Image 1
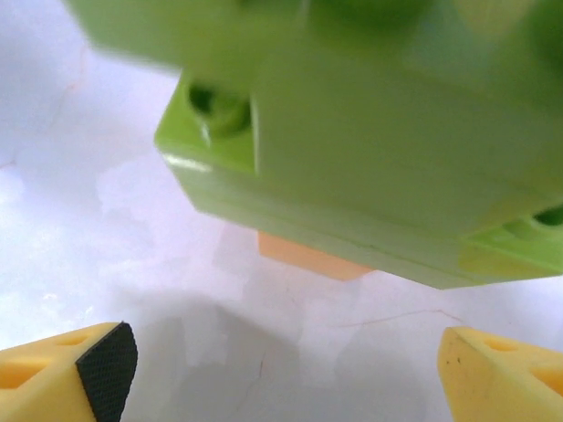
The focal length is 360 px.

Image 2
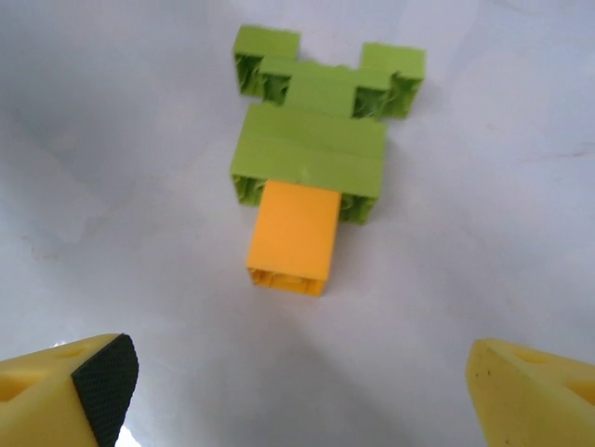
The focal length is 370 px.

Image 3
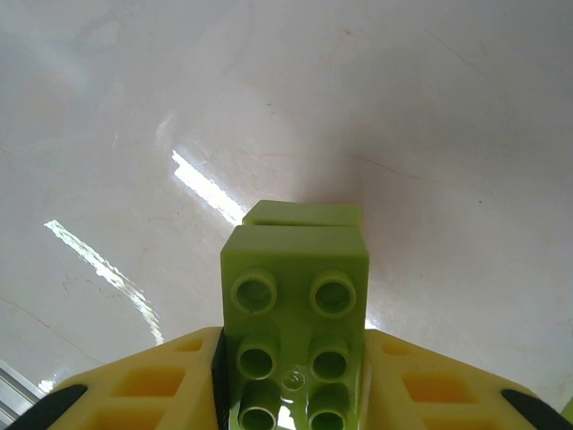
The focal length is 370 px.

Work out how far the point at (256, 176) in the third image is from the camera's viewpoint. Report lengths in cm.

Depth: 15.6 cm.

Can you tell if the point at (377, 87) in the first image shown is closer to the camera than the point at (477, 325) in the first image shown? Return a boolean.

true

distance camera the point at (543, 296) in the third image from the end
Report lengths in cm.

I'd estimate 12.6 cm.

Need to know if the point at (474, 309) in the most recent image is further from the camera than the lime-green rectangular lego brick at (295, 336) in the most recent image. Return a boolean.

true

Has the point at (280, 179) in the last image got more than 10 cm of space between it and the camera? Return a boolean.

true

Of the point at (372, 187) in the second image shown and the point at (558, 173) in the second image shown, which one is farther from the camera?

The point at (558, 173) in the second image shown is further away.

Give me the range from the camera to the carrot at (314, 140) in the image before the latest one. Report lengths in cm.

The depth is 16.1 cm.

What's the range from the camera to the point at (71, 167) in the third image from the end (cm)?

I'd estimate 13.0 cm.

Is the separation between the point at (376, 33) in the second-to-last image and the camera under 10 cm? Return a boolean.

false

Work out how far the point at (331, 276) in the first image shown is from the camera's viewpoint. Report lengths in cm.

Around 12.3 cm.

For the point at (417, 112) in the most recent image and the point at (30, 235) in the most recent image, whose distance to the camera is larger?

The point at (30, 235) in the most recent image, it's more distant.

